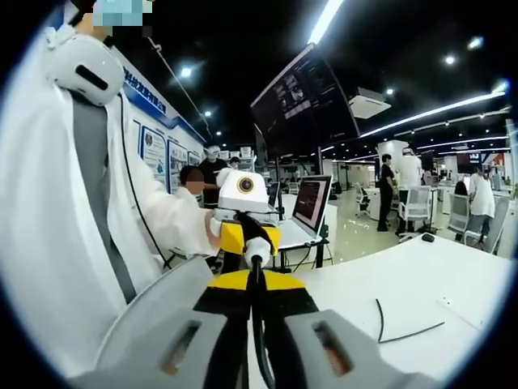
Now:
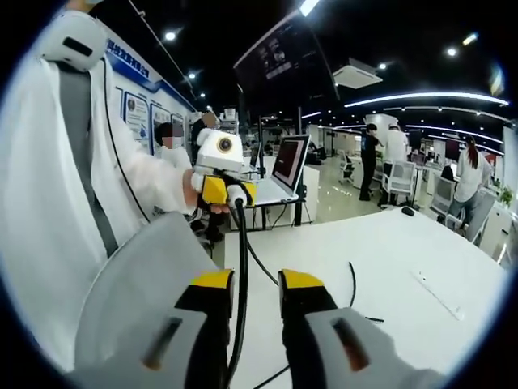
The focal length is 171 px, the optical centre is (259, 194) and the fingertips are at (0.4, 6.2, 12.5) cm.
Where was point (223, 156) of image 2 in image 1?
[245, 197]
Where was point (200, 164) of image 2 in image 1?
[221, 206]
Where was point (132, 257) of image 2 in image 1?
[153, 304]
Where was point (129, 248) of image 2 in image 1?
[149, 295]
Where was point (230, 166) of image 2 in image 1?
[252, 207]
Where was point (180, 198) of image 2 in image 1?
[203, 239]
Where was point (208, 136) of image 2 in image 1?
[228, 176]
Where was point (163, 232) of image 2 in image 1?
[185, 278]
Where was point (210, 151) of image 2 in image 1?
[230, 193]
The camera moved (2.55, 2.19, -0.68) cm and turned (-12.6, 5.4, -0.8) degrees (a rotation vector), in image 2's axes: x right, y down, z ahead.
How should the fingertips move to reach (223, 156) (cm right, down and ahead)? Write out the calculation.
In image 1: (245, 197)
Lens distortion: small
With the camera's turn undone = (245, 197) rotated by (12.6, -5.4, 0.8) degrees = (228, 158)
Disparity in x = 228 - 223 = 5 px, too small to triangulate
Estimated depth ~ 27.7 cm
Right of the camera ~ -5.9 cm
Down from the camera ~ -6.4 cm
Offset = (right, down, depth) - fingertips = (-5.9, -6.4, 27.7) - (0.4, 6.2, 12.5) = (-6.3, -12.6, 15.2) cm
Is that point where the fingertips would close? no
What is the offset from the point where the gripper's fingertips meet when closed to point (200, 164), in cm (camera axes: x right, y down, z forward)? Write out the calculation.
In image 1: (221, 206)
Lens distortion: too large to triangulate
Estimated depth ~ 27.1 cm
Right of the camera ~ -9.9 cm
Down from the camera ~ -5.1 cm
Offset = (right, down, depth) - fingertips = (-9.9, -5.1, 27.1) - (0.4, 6.2, 12.5) = (-10.3, -11.3, 14.6) cm
Is that point where the fingertips would close? no
